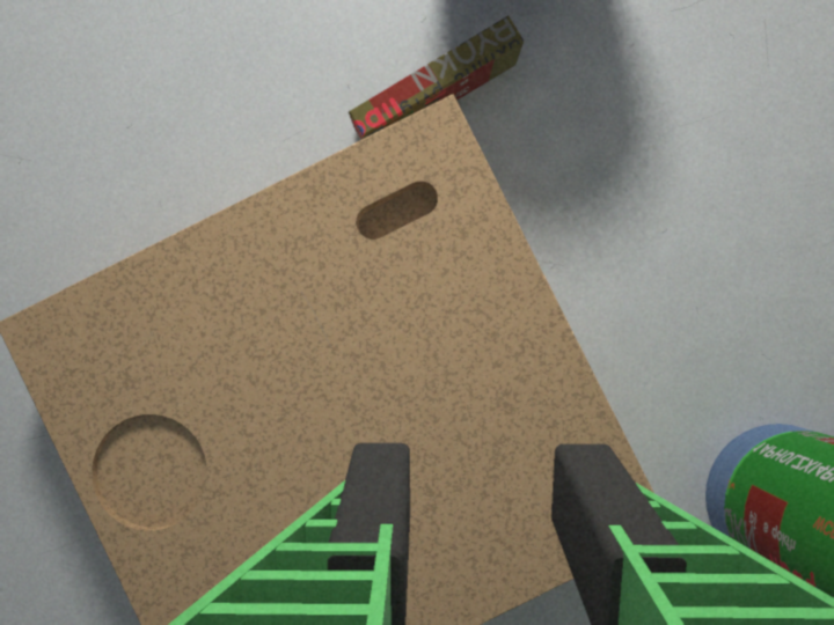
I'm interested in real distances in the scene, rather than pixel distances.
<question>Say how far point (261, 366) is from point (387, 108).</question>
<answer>101 millimeters</answer>
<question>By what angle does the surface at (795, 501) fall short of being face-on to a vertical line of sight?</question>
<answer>90 deg</answer>
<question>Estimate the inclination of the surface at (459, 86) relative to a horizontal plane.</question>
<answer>89 deg</answer>
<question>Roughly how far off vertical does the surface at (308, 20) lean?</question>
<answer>90 deg</answer>
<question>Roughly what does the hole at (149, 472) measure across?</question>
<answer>39 millimeters</answer>
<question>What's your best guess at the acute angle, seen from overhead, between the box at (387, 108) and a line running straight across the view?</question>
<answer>31 deg</answer>
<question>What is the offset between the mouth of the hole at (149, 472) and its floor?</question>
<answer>3 millimeters</answer>
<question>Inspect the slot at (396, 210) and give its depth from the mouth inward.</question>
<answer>9 millimeters</answer>
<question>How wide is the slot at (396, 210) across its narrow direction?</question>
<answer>12 millimeters</answer>
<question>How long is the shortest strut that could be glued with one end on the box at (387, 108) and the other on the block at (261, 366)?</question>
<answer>4 millimeters</answer>
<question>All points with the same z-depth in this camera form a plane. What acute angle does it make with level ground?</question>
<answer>1 deg</answer>
